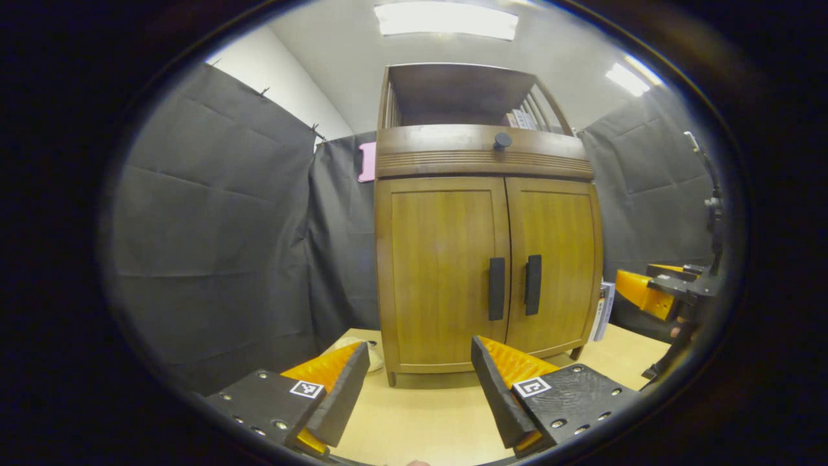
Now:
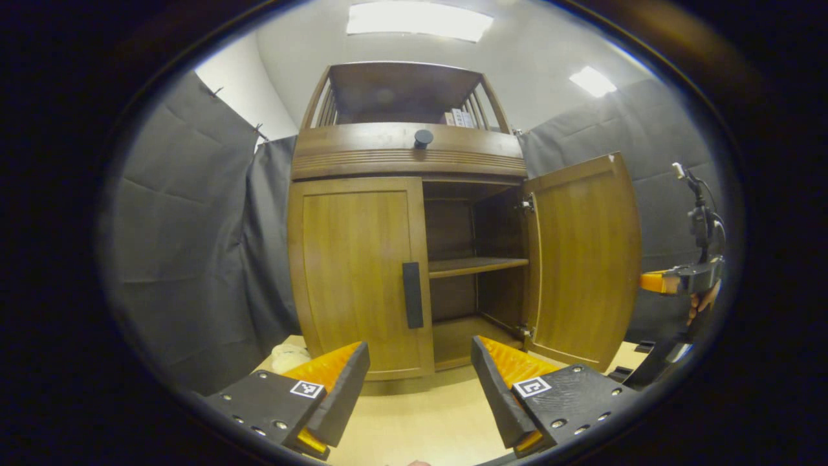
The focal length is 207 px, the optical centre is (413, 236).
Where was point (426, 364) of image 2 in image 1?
hidden
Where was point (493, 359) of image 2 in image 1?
on the gripper
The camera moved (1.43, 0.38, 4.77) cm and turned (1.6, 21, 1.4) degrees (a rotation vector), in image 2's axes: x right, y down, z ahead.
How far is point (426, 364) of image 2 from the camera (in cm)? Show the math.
In image 1: hidden, so can't triangulate
Depth by eye ≈ 42.2 cm
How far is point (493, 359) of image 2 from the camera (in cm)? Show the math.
In image 1: it moves with the camera, so can't triangulate
Depth by eye ≈ 11.8 cm
